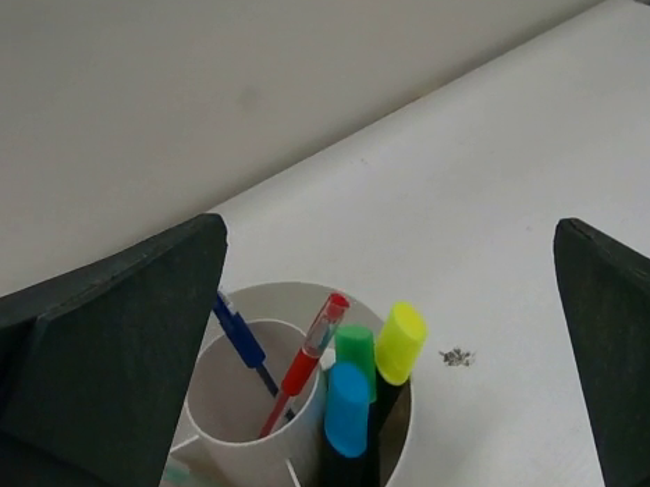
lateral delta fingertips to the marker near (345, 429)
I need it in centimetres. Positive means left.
2.1

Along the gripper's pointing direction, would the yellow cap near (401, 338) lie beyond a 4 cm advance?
Nope

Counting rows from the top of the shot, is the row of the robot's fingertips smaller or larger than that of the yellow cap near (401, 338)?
Smaller

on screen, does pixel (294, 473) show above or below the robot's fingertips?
Below

